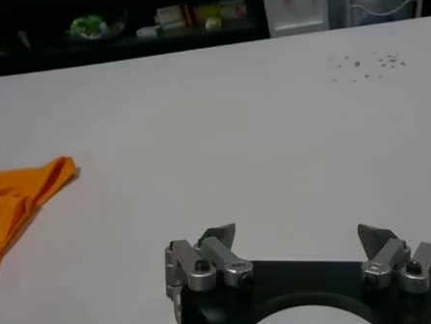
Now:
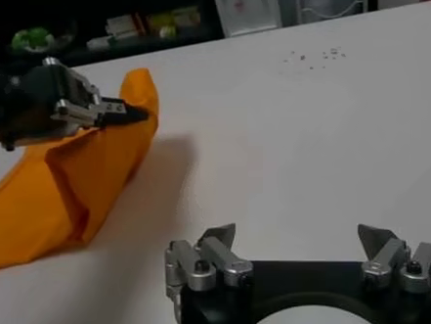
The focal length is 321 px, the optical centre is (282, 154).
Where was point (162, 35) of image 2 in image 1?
[208, 27]
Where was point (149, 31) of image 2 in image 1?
[195, 22]
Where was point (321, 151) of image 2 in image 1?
[371, 173]
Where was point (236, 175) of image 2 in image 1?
[277, 193]
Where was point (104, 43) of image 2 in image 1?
[152, 32]
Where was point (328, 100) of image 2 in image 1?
[381, 114]
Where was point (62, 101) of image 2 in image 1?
moved
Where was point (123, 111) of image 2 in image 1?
moved
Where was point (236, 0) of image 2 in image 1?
out of view
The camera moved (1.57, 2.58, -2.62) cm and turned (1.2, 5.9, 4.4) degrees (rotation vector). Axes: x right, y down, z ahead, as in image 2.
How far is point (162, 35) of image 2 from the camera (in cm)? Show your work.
Match in image 1: (208, 27)
Lens distortion: small
Corrected for the turn = (208, 27) rotated by (-1.2, -5.9, -4.4) degrees = (163, 38)
Parallax in y = 38 - 35 = 3 px, too small to triangulate
Estimated depth ≈ 171.6 cm
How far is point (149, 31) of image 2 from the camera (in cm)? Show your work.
Match in image 1: (195, 22)
Lens distortion: small
Corrected for the turn = (195, 22) rotated by (-1.2, -5.9, -4.4) degrees = (149, 34)
Parallax in y = 34 - 31 = 3 px, too small to triangulate
Estimated depth ≈ 185.0 cm
